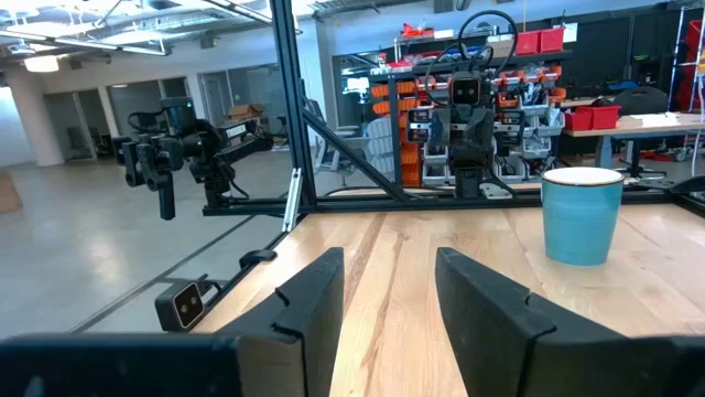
the blue cup @ x=581, y=189 horizontal side vs hand:
Right.
